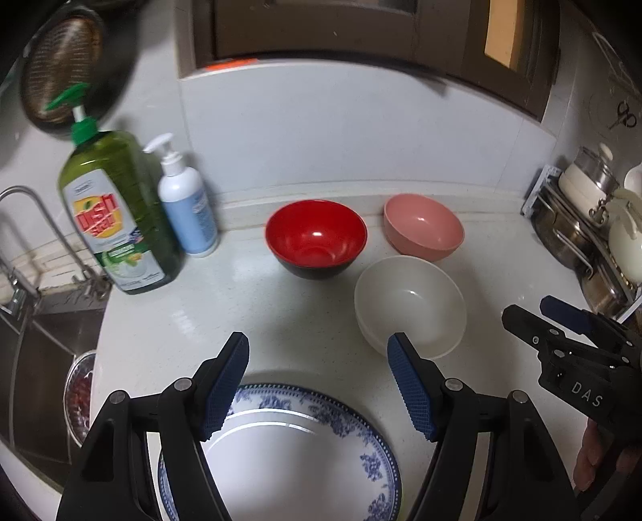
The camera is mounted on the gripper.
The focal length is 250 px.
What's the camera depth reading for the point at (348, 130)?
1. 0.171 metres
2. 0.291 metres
2
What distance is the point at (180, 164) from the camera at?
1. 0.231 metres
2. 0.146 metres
1
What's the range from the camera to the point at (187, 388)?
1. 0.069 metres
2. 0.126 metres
1
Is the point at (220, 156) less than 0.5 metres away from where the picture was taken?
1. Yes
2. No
1
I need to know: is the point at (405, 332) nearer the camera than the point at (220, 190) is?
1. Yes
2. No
1
